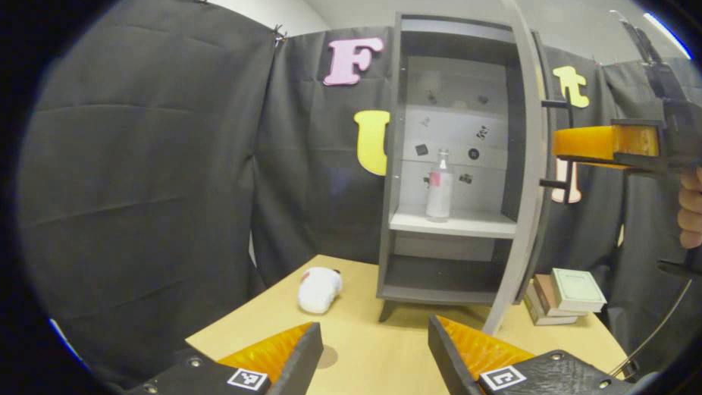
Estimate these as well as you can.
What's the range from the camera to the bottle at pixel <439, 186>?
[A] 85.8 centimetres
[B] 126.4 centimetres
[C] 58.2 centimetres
C
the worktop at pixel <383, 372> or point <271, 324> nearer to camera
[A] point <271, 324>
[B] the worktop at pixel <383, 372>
B
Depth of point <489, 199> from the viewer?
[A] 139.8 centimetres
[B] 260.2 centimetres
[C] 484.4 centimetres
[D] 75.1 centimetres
D
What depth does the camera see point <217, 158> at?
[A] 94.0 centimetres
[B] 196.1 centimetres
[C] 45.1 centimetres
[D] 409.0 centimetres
A
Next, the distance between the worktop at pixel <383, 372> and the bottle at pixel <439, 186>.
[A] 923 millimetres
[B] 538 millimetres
B
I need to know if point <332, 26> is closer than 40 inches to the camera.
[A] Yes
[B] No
B
